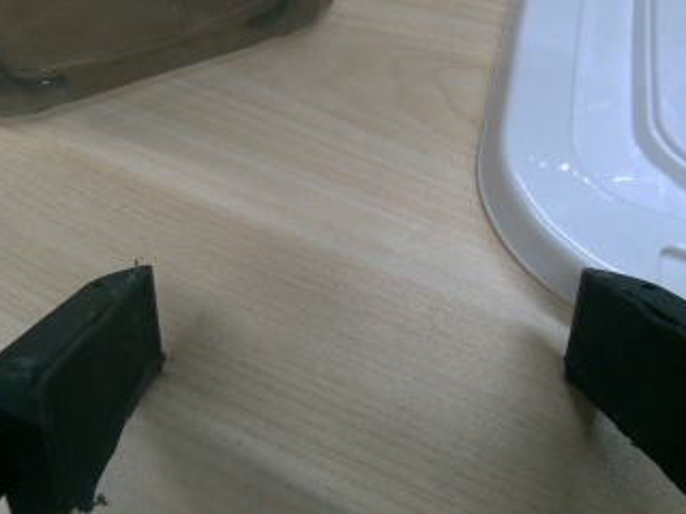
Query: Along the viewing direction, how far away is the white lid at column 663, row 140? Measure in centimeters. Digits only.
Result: 11.9
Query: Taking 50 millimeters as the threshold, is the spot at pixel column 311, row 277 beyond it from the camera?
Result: yes
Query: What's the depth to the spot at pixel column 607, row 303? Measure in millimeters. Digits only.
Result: 78
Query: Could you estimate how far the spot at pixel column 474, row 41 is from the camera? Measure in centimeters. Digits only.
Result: 15.0
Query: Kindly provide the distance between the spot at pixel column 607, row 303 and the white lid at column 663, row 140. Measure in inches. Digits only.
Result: 2.6
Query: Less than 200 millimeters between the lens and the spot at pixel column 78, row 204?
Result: yes
